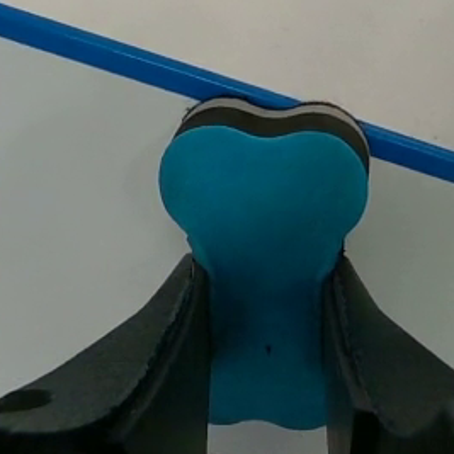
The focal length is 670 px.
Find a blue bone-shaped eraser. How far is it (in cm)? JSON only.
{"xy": [264, 235], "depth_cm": 12.5}
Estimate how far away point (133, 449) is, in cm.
6.9
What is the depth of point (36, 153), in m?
0.145
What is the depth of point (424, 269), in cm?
15.1
